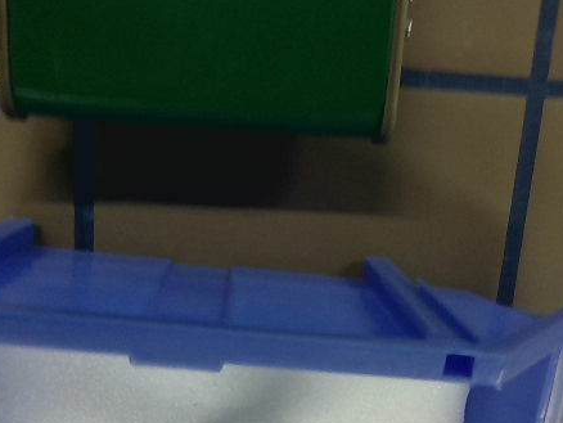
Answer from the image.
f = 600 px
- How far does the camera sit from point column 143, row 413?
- 31 cm from the camera.
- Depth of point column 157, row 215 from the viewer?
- Depth: 32 cm.
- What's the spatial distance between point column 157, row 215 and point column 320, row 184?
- Close to 9 cm.
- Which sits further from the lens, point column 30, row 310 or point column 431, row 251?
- Point column 431, row 251 is farther.
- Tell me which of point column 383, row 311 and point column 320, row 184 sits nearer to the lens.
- Pretty sure it's point column 383, row 311.
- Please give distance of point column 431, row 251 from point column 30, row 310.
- Around 22 cm, point to point.
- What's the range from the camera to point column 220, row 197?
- Looks like 32 cm.
